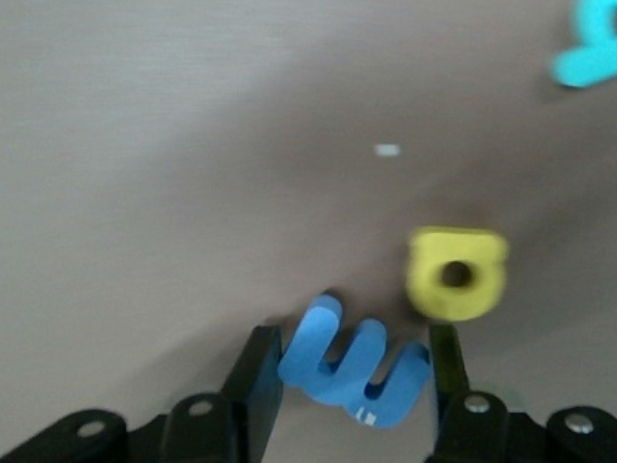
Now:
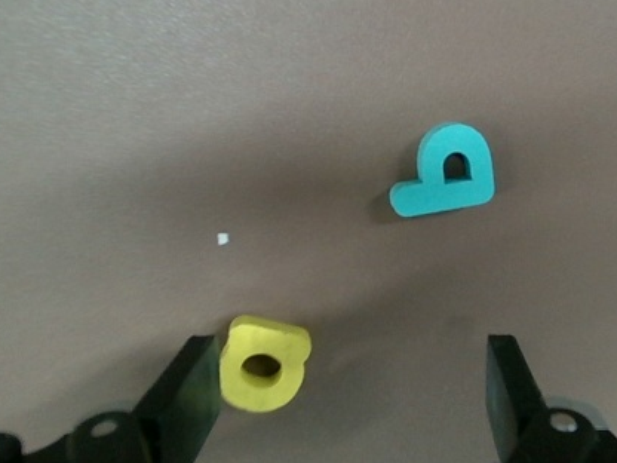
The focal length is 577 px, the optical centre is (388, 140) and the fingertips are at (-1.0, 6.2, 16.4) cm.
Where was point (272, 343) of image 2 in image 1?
[463, 248]
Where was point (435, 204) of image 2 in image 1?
[611, 66]
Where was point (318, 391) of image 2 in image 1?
[521, 291]
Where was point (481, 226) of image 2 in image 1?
out of view
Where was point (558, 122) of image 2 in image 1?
out of view
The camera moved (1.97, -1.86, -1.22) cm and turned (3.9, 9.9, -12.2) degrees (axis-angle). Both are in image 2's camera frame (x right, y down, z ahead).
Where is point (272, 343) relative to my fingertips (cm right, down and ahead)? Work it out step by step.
In image 1: (463, 248)
Lens distortion: small
Without the rotation = (463, 248) rotated by (-3.9, -9.9, 12.2) degrees = (335, 292)
Parallax in x = 335 − 272 = 63 px
Pixels from centre = 335 − 388 = -53 px
Depth = (focal length × move right − pixels from centre × move ahead) / parallax = (577 × 1.97 − (-53) × (-1.22)) / 63 = (1136.69 − 64.66) / 63 = 1072.03 / 63 = 17.0 cm
Right of the camera = (x − centre x) × depth / focal length = (272 − 388) × 17.0 / 577 = -3.4 cm
Down from the camera = (y − centre y) × depth / focal length = (343 − 140) × 17.0 / 577 = 6.0 cm
From the fingertips = (right, down, depth) − fingertips = (-3.4, 6.0, 17.0) − (-1.0, 6.2, 16.4) = (-2.4, -0.2, 0.6) cm
If I closed now, would that point be between the fingertips? maybe
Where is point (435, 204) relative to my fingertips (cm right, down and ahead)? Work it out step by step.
In image 1: (611, 66)
Lens distortion: small
Without the rotation = (611, 66) rotated by (-3.9, -9.9, 12.2) degrees = (508, 144)
Parallax in x = 508 − 435 = 73 px
Pixels from centre = 508 − 388 = 120 px
Depth = (focal length × move right − pixels from centre × move ahead) / parallax = (577 × 1.97 − 120 × (-1.22)) / 73 = (1136.69 − (-146.4)) / 73 = 1283.09 / 73 = 17.6 cm
Right of the camera = (x − centre x) × depth / focal length = (435 − 388) × 17.6 / 577 = 1.4 cm
Down from the camera = (y − centre y) × depth / focal length = (204 − 140) × 17.6 / 577 = 2.0 cm
From the fingertips = (right, down, depth) − fingertips = (1.4, 2.0, 17.6) − (-1.0, 6.2, 16.4) = (2.4, -4.2, 1.2) cm
If I closed now, would that point be between the fingertips? no
